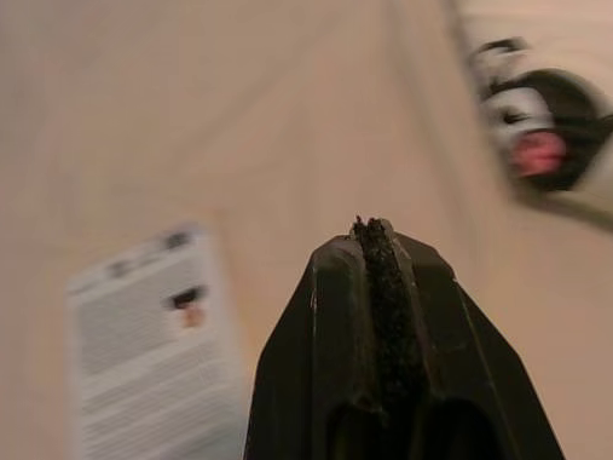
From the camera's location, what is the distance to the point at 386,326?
6.9 centimetres

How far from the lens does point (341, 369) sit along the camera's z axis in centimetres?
6.2

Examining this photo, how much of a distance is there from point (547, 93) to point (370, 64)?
184 mm

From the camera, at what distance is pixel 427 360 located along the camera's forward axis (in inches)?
2.46

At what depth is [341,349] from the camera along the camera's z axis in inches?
2.54

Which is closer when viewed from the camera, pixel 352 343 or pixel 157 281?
pixel 352 343

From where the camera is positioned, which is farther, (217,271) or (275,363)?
(217,271)

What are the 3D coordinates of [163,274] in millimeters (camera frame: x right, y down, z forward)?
(-119, 37, 408)

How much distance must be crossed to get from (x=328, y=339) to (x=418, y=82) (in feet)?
1.468

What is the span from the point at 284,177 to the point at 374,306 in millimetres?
375

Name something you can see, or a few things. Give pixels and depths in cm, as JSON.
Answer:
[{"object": "leaflet", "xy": [151, 356], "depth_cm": 37.6}]

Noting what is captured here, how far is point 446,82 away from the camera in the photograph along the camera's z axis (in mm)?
463

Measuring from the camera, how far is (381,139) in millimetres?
445

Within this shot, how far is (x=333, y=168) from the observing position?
43.9cm

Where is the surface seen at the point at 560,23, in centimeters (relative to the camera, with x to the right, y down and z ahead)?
(22.6, -18.3, 41.3)

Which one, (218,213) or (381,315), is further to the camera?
(218,213)

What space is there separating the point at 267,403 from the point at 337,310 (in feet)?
0.053

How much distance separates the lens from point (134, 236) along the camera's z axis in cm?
43.8
